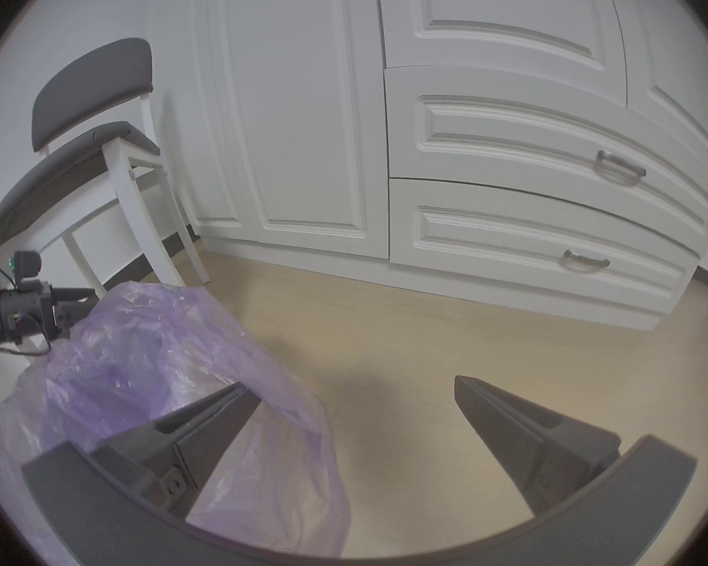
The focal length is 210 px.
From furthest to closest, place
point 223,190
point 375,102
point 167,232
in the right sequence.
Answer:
point 167,232 → point 223,190 → point 375,102

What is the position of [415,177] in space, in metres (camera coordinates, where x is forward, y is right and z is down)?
(0.327, 0.105, -0.178)

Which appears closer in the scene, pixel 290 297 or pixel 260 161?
pixel 260 161

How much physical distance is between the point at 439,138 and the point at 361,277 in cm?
35.7

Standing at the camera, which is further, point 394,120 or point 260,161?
point 260,161

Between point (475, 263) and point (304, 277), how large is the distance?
433 millimetres

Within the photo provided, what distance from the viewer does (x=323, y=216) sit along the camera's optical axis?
0.455 metres

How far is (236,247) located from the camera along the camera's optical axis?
683 millimetres

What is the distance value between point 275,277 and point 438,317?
450 millimetres

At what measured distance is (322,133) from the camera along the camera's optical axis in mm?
336

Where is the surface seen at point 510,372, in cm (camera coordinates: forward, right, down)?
(30.9, 28.0, 16.2)

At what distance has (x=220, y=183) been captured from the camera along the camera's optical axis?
50.9cm

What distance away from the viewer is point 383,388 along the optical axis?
327mm

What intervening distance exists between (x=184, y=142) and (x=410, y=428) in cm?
90.1

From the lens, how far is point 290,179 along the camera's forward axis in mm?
424

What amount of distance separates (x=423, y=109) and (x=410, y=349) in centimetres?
40.6

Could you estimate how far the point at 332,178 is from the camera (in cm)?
38.9

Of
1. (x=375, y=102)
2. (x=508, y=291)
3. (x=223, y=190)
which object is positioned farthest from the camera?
(x=223, y=190)

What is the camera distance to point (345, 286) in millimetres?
540

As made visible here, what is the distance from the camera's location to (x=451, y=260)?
1.305 feet

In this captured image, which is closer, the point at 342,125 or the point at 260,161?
the point at 342,125

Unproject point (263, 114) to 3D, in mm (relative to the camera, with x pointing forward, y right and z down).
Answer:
(342, -189, -350)

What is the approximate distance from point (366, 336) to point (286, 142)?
42.9cm
